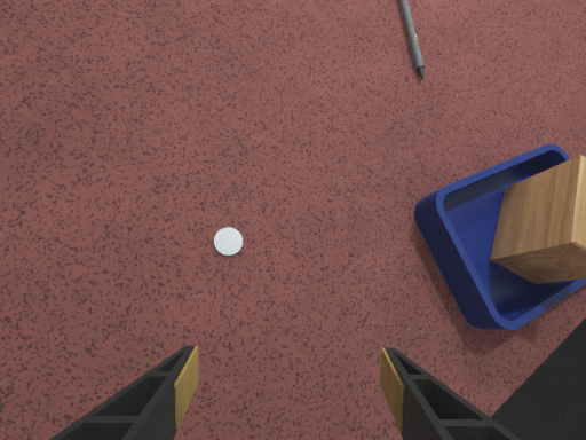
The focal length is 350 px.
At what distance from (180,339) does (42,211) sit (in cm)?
11.6

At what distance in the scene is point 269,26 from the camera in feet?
0.977

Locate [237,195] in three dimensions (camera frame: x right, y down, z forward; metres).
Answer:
(-0.040, -0.018, 0.249)

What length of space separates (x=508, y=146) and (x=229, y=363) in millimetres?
316

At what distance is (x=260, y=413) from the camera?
214mm

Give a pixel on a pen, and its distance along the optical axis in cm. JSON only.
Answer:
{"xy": [412, 37], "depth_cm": 32.9}

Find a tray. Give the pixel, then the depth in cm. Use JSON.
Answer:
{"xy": [478, 240], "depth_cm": 28.8}

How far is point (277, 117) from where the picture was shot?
0.902 ft

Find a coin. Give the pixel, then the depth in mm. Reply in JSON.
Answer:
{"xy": [228, 241], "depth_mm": 236}

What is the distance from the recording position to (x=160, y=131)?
247 mm

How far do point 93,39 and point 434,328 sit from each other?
1.083ft

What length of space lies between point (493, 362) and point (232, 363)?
0.197 metres

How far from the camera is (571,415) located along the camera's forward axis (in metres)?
1.340

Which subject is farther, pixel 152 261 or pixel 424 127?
pixel 424 127

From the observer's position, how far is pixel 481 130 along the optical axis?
32.8 cm

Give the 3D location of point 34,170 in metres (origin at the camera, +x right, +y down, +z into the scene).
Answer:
(-0.163, -0.031, 0.219)

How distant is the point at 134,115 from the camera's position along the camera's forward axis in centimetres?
24.6

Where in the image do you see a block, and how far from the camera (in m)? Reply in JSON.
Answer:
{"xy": [545, 225], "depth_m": 0.248}

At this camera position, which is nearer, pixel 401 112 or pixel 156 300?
pixel 156 300

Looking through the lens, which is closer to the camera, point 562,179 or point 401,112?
point 562,179

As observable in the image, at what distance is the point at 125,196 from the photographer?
22.9 centimetres
